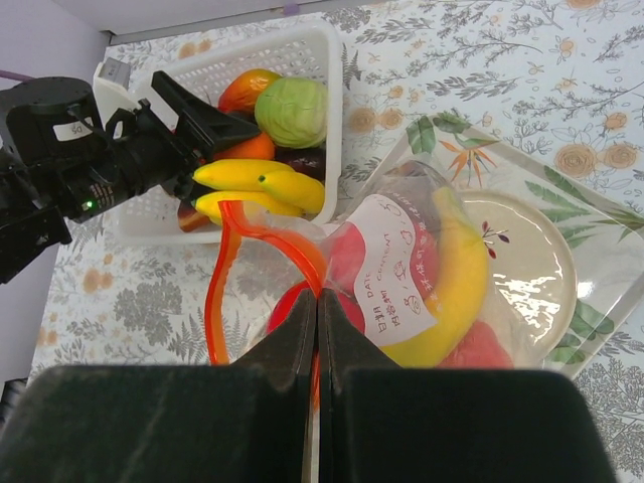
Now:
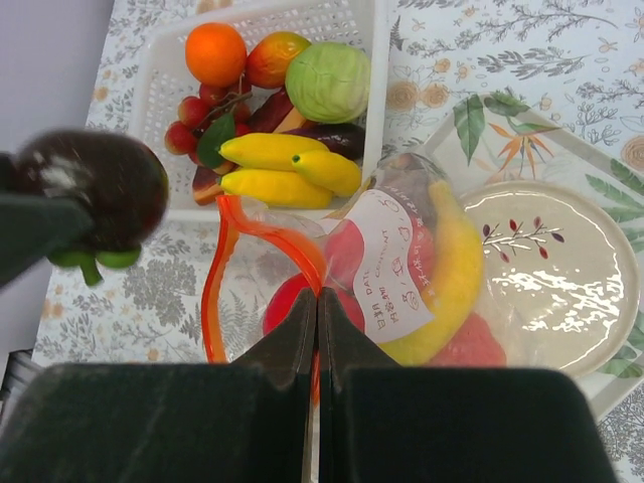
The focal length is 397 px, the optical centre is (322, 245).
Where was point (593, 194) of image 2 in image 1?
[532, 198]
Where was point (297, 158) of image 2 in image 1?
[262, 178]
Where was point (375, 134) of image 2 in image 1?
[334, 155]
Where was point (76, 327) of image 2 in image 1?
[70, 352]
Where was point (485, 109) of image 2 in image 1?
[435, 128]
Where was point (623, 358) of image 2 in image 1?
[569, 346]
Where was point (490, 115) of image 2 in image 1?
[439, 133]
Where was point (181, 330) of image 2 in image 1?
[169, 348]
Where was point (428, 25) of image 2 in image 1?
[382, 58]
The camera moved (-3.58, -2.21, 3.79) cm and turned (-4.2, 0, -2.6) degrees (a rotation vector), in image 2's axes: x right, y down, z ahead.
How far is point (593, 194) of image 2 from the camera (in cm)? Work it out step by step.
Same point in image 1: (532, 198)
Lens distortion: small
Without the rotation = (532, 198) rotated by (4.2, 0, 2.6) degrees = (537, 178)
Shift in x = 537 - 593 = -56 px
Pixels from centre = 537 - 322 = 215 px
Depth = (focal length * move right - pixels from centre * move ahead) / shift = (397 * (-3.58) - 215 * 3.79) / (-56) = (-1421.26 - 814.85) / (-56) = -2236.11 / (-56) = 39.9 cm
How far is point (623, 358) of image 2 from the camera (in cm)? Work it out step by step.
Same point in image 1: (569, 346)
Lens distortion: small
Without the rotation = (569, 346) rotated by (4.2, 0, 2.6) degrees = (561, 326)
Shift in x = 561 - 623 = -62 px
Pixels from centre = 561 - 322 = 239 px
Depth = (focal length * move right - pixels from centre * move ahead) / shift = (397 * (-3.58) - 239 * 3.79) / (-62) = (-1421.26 - 905.81) / (-62) = -2327.07 / (-62) = 37.5 cm
